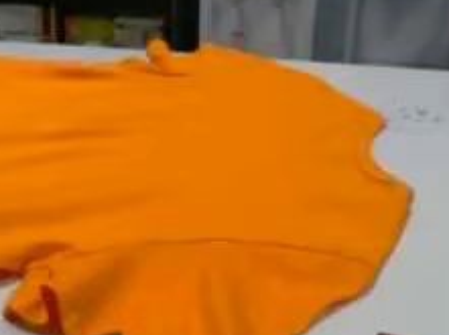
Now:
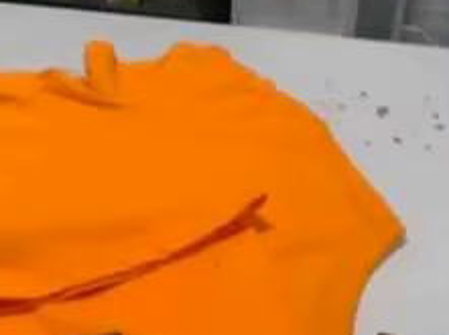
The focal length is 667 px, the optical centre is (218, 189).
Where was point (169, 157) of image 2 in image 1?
[216, 138]
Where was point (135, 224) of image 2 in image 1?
[206, 175]
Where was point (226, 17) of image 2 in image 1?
hidden
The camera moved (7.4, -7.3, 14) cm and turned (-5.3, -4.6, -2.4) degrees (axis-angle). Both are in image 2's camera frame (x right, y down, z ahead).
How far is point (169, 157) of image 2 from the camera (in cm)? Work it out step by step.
Same point in image 1: (216, 138)
Lens distortion: small
With the camera's turn undone = (216, 138) rotated by (5.3, 4.6, 2.4) degrees = (273, 76)
Disparity in x = 273 - 169 = 104 px
Pixels from centre = 273 - 218 = 55 px
Depth = (focal length * move right - pixels from centre * move ahead) / disparity = (667 * 7.4 - 55 * 14) / 104 = (4935.8 - 770) / 104 = 4165.8 / 104 = 40.1 cm
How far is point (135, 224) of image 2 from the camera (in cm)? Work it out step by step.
Same point in image 1: (206, 175)
Lens distortion: small
With the camera's turn undone = (206, 175) rotated by (5.3, 4.6, 2.4) degrees = (262, 114)
Disparity in x = 262 - 135 = 127 px
Pixels from centre = 262 - 218 = 44 px
Depth = (focal length * move right - pixels from centre * move ahead) / disparity = (667 * 7.4 - 44 * 14) / 127 = (4935.8 - 616) / 127 = 4319.8 / 127 = 34.0 cm
